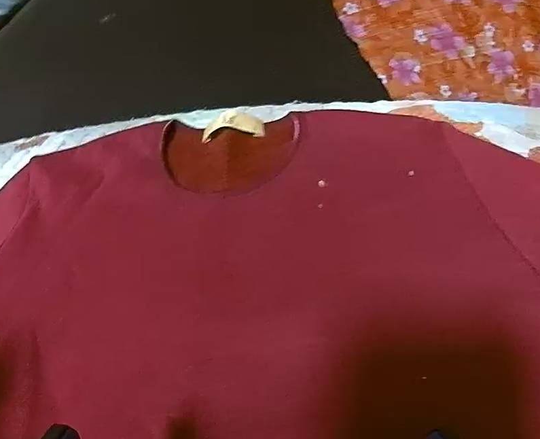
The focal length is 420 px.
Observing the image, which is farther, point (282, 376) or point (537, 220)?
point (537, 220)

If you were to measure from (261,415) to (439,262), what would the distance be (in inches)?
4.41

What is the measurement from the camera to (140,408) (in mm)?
160

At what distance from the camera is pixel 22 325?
0.657 feet

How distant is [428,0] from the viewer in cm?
31.9

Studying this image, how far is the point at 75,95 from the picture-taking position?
406 millimetres

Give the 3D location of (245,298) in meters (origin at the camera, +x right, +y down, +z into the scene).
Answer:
(-0.012, 0.037, 0.196)

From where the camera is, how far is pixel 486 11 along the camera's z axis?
312mm

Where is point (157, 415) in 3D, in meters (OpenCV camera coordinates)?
(-0.047, 0.081, 0.157)

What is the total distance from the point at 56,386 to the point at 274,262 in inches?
4.95

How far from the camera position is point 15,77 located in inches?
15.73

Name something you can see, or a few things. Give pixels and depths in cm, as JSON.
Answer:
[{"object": "beige label", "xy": [234, 125], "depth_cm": 30.6}, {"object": "dark red long-sleeved shirt", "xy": [242, 306], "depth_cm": 19.3}]

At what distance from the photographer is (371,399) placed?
15.1 cm

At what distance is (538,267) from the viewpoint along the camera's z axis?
18.2 cm

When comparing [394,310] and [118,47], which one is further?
[118,47]

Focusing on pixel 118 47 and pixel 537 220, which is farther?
pixel 118 47

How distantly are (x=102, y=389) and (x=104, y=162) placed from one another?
0.183 meters

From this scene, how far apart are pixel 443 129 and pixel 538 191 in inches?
3.24
